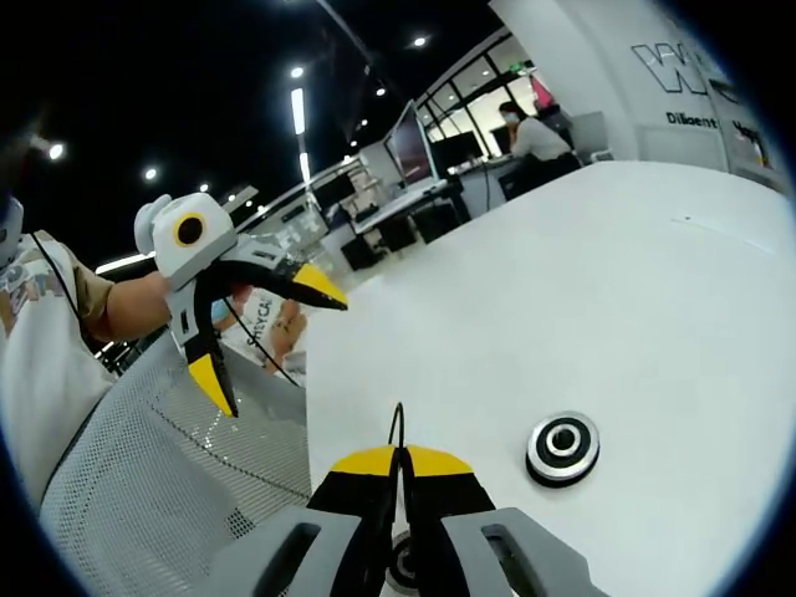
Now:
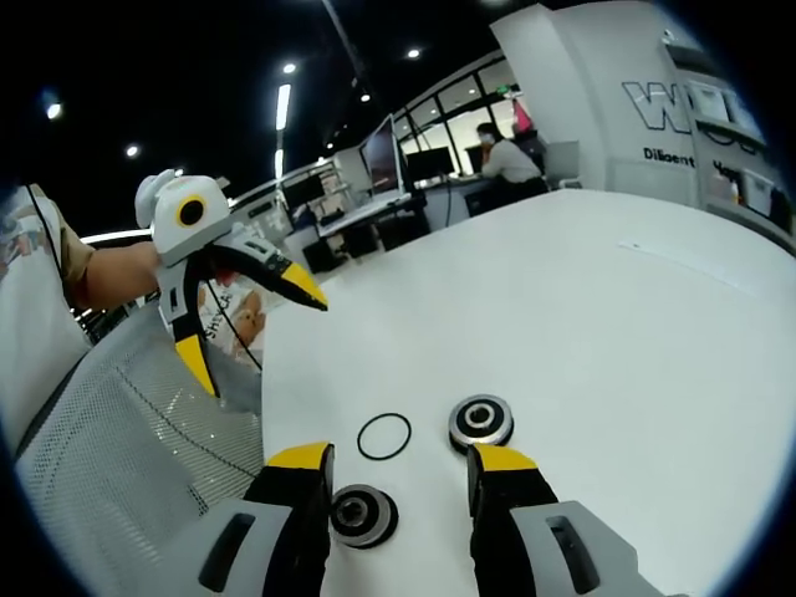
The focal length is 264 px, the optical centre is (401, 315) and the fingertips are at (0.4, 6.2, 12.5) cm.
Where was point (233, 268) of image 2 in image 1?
[244, 280]
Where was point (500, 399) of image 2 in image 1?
[585, 417]
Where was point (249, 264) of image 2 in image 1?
[259, 273]
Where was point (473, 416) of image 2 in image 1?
[555, 440]
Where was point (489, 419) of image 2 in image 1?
[574, 445]
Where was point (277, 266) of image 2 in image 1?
[288, 271]
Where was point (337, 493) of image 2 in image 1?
[397, 537]
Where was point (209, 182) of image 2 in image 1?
[205, 198]
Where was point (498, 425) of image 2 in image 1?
[584, 452]
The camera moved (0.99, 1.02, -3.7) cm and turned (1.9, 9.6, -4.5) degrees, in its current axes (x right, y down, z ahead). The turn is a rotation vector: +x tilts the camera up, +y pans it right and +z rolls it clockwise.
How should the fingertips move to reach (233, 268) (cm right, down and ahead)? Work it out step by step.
Same point in image 1: (244, 280)
Lens distortion: too large to triangulate
Depth: about 20.7 cm
Right of the camera: about -15.7 cm
Down from the camera: about -4.4 cm
From the fingertips = (right, down, depth) - fingertips = (-15.7, -4.4, 20.7) - (0.4, 6.2, 12.5) = (-16.1, -10.6, 8.2) cm
Between the fingers? no
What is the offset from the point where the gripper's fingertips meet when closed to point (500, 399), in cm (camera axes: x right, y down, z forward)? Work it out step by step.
Same point in image 1: (585, 417)
Lens distortion: too large to triangulate
Depth: about 16.0 cm
Right of the camera: about 6.6 cm
Down from the camera: about 5.6 cm
From the fingertips = (right, down, depth) - fingertips = (6.6, 5.6, 16.0) - (0.4, 6.2, 12.5) = (6.2, -0.6, 3.5) cm
Between the fingers? no
